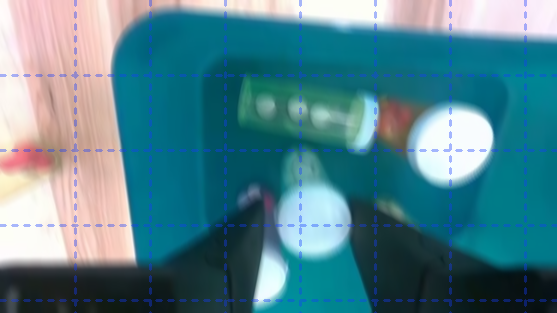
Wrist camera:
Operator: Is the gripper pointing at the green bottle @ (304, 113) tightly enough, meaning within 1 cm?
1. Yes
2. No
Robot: 2
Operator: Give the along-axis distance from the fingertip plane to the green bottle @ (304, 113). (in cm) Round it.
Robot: 4 cm
